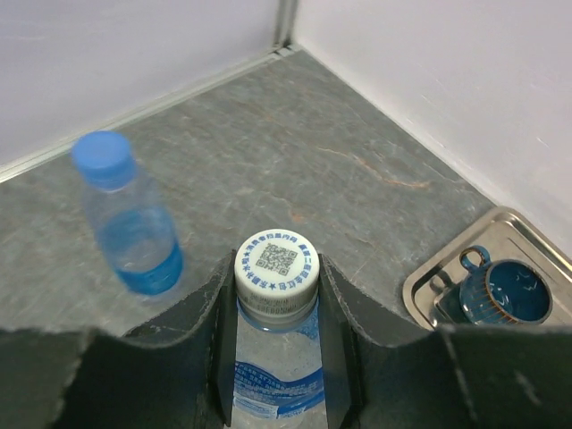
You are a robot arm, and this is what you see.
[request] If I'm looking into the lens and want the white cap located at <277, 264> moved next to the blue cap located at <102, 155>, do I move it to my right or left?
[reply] right
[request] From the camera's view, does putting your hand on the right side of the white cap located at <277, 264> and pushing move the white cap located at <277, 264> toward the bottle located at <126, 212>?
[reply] yes
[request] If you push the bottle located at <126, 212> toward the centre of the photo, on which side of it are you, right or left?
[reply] left
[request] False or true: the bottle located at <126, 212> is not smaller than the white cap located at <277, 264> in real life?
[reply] true
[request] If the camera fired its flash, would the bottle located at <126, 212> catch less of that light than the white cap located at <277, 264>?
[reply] yes
